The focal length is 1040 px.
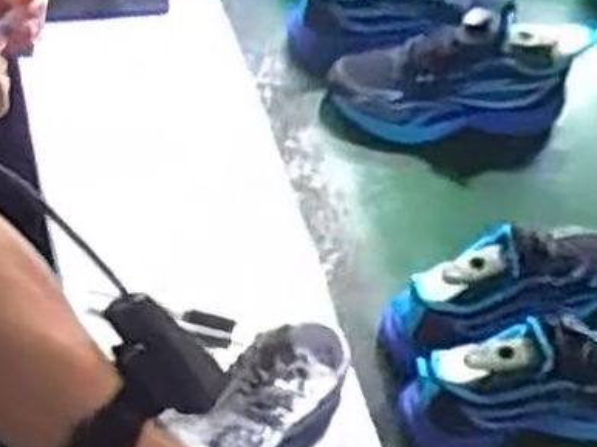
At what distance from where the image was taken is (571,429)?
940 mm

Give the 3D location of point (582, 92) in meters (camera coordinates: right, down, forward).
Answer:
(0.324, -0.151, 1.220)

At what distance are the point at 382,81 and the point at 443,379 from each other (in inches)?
15.81

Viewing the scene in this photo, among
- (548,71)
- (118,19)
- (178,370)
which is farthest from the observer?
(118,19)

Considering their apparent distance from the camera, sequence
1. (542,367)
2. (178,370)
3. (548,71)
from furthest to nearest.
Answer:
(548,71)
(542,367)
(178,370)

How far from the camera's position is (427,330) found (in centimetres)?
92.3

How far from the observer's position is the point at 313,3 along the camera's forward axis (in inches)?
45.30

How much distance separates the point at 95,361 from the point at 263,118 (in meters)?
0.684

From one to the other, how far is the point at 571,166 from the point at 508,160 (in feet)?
0.224

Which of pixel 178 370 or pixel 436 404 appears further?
pixel 436 404

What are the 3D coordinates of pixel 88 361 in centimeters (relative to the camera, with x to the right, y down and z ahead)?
(-9.9, 6.5, 48.7)

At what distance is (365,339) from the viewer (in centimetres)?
97.0

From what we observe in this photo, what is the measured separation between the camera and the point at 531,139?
1149 millimetres

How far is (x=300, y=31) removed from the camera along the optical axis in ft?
3.894

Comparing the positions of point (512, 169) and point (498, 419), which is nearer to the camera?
point (498, 419)

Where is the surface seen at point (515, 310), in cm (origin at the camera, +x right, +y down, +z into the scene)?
(19.2, 7.7, 93.9)

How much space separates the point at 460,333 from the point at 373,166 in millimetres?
280

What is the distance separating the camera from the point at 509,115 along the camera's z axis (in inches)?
44.32

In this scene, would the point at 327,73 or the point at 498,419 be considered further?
the point at 327,73

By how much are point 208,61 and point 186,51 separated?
29mm

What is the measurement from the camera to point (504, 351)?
86.3 cm

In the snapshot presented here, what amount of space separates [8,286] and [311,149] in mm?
680

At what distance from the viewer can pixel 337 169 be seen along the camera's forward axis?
3.656 ft
